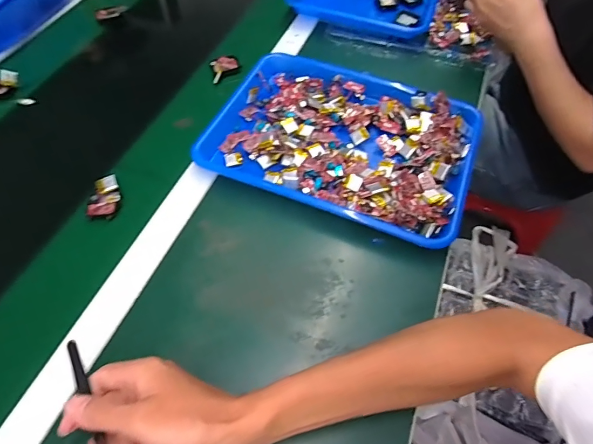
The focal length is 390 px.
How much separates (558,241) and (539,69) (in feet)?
4.044

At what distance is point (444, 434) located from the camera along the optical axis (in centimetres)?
62.6

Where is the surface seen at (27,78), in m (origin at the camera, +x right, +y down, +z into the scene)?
(-0.422, -0.225, 0.616)

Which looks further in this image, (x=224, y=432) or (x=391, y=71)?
(x=391, y=71)

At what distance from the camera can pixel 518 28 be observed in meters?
0.538

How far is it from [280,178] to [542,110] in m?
0.418

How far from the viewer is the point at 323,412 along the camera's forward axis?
29.9cm

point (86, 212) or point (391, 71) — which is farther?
point (391, 71)

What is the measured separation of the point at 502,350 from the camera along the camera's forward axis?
307mm

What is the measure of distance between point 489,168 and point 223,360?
0.612 metres

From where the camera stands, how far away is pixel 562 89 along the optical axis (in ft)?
1.793

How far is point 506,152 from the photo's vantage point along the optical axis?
71.9 centimetres

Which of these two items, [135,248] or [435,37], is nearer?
[135,248]

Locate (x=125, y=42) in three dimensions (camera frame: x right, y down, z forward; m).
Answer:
(-0.654, -0.686, 1.499)

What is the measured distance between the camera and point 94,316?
398mm

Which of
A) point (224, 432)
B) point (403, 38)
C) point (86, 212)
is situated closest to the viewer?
point (224, 432)

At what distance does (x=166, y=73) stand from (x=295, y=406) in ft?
5.577

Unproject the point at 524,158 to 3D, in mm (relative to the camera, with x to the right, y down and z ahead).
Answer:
(419, -117, 718)

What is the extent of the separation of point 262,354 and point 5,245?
998 mm

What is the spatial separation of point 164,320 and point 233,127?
0.889 ft

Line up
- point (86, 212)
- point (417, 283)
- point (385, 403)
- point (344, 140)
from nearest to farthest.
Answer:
point (385, 403) < point (417, 283) < point (86, 212) < point (344, 140)

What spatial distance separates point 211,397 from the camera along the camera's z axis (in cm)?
29.0

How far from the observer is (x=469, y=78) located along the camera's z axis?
61.8 cm
